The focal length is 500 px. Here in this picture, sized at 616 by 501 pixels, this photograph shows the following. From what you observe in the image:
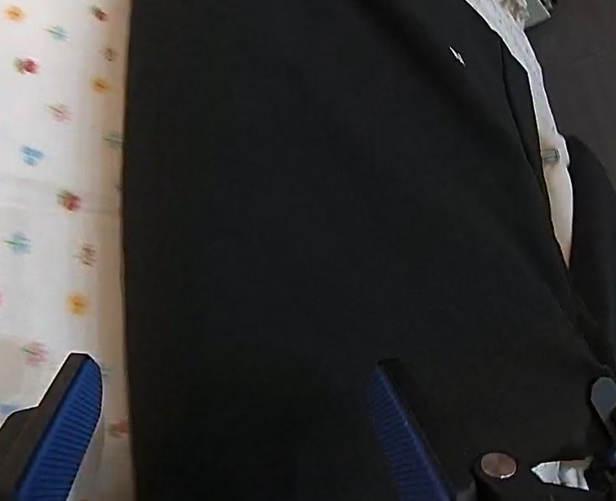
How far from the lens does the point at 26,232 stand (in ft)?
0.51

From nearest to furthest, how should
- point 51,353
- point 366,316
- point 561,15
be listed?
point 51,353
point 366,316
point 561,15

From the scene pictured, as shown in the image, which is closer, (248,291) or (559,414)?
(248,291)

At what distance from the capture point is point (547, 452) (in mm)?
207

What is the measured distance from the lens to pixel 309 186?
19.1 centimetres

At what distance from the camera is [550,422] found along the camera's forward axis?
0.22 metres

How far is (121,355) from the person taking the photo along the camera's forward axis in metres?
0.17

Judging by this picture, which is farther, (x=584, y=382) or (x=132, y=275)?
(x=584, y=382)

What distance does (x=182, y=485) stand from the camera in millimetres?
148

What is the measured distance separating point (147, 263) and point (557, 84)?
167.3 centimetres

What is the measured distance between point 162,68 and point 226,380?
0.380 ft

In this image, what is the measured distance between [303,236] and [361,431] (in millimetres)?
76

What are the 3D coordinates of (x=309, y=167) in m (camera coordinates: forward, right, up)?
(0.193, 0.001, 0.032)

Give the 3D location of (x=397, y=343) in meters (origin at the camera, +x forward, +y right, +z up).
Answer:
(0.195, 0.036, -0.036)

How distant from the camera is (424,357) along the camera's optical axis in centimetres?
20.0

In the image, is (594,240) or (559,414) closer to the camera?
(559,414)

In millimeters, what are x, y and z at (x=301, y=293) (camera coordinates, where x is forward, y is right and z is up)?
(178, -2, -15)

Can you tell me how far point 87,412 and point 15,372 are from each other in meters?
0.06

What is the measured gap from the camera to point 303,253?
0.600 feet

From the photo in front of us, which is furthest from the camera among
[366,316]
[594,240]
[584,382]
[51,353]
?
[594,240]

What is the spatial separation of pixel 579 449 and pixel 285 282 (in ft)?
0.57

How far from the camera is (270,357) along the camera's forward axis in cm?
16.7

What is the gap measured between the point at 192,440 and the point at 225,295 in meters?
0.05
